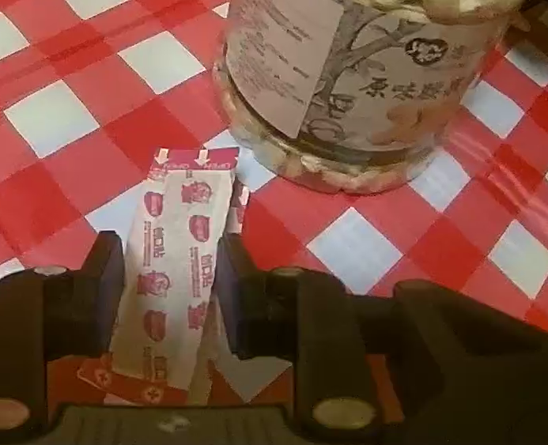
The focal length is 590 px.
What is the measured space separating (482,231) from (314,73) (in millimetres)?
106

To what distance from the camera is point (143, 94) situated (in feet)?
0.74

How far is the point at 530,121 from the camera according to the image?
268 millimetres

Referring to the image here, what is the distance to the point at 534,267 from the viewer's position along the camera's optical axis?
9.02 inches

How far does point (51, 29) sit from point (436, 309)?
206 mm

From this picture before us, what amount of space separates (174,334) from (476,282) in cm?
12.6

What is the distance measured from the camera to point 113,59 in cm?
23.0

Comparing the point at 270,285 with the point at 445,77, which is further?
the point at 445,77

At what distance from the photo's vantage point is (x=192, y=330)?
14.7 centimetres

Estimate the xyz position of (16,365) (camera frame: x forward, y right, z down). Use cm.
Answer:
(7.2, -3.3, 2.0)

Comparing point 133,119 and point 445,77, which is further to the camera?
point 133,119

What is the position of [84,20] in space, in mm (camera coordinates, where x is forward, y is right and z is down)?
(235, -81, -86)

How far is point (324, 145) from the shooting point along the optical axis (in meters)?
0.20

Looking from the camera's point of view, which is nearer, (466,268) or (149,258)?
(149,258)

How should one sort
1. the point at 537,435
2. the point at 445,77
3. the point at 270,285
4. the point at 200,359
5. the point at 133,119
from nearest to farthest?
the point at 537,435 → the point at 270,285 → the point at 200,359 → the point at 445,77 → the point at 133,119

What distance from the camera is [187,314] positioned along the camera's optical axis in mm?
148

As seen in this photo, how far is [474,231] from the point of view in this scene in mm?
232

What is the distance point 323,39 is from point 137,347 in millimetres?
98

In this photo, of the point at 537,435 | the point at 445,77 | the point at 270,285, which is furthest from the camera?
the point at 445,77

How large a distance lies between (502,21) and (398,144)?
58 mm

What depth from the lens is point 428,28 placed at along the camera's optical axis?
15.1cm

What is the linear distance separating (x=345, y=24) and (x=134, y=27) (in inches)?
4.77

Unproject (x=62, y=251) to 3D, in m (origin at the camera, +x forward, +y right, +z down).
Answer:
(0.186, -0.069, 0.011)
